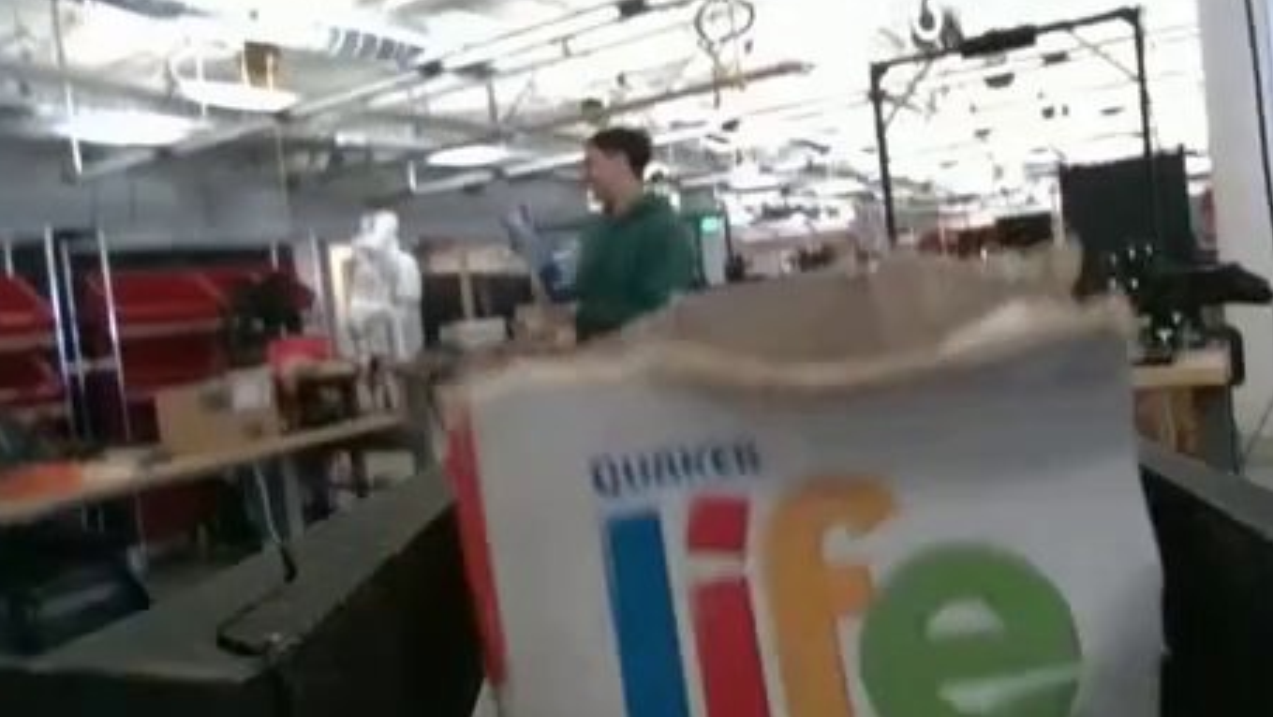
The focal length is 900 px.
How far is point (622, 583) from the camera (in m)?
0.072
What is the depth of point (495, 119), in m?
4.892
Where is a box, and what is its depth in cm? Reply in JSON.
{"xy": [214, 414], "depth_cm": 303.1}
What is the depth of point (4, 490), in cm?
257.8
